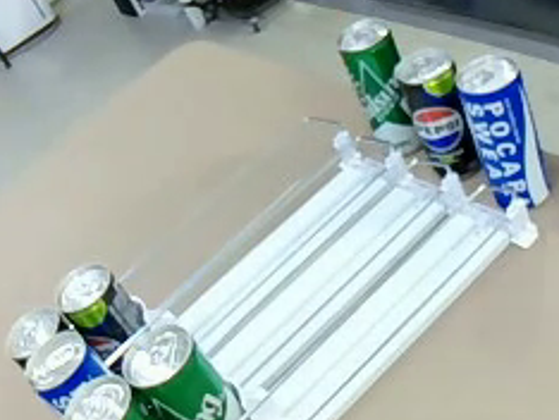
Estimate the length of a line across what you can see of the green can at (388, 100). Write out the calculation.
True size ~ 13.0 cm
Opposite edges: (358, 21), (406, 146)
Apparent size = sqrt((406 - 358)**2 + (146 - 21)**2) = 134 px
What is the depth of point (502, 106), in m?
0.66
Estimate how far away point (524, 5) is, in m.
0.74
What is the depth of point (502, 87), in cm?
64.6
